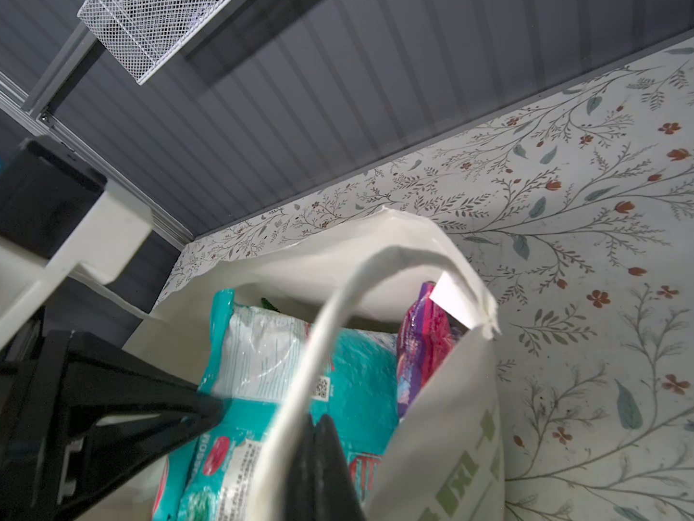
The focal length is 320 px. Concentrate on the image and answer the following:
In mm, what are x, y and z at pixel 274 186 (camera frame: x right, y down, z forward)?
(-184, -172, 777)

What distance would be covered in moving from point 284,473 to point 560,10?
0.616m

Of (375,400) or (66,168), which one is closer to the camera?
(66,168)

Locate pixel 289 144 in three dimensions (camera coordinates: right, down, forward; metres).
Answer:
(-0.128, -0.236, 0.680)

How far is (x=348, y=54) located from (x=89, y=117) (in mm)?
616

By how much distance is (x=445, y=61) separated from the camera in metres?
0.526

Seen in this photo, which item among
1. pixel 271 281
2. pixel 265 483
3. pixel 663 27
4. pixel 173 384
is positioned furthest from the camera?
pixel 663 27

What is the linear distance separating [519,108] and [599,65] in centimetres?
11.4

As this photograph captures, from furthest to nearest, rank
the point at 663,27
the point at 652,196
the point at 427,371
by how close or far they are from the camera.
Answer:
the point at 663,27 → the point at 652,196 → the point at 427,371

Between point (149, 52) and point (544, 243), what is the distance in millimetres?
567

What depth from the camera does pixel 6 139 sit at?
629mm

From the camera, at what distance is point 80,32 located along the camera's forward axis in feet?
1.676

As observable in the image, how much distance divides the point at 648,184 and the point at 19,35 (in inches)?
40.25

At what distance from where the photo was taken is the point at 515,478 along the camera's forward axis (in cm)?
29.1

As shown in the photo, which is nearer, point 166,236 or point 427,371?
point 427,371

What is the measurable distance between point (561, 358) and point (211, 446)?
306 millimetres

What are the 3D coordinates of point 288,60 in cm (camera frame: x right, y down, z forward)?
(-10.5, -32.8, 54.5)

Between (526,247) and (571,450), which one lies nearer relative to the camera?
(571,450)

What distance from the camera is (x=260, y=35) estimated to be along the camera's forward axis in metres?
0.517

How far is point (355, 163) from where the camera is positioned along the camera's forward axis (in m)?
0.701

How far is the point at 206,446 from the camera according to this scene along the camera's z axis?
0.581ft

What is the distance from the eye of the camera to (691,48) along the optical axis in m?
0.430

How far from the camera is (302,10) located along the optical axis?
48.4cm
